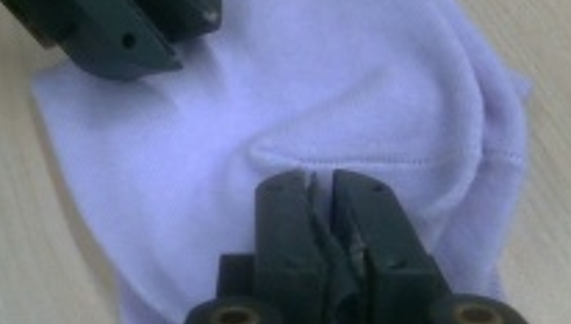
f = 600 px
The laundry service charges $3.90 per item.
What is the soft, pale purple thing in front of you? It is a piece of fabric with a stitched seam, possibly a garment.
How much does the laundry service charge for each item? $3.90 per item.
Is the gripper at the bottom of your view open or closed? The gripper is almost fully closed, with just a narrow gap between its fingers.
Which is more close to camera, the point at (547,112) or the point at (411,317)? Use a full sentence. Measured from the camera, the closer of the point at (547,112) and the point at (411,317) is the point at (411,317).
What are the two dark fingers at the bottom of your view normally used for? Gripping and picking things up.
Check whether the cloth at (370,145) lies at a greater depth than the point at (489,18). Reply YES or NO. NO
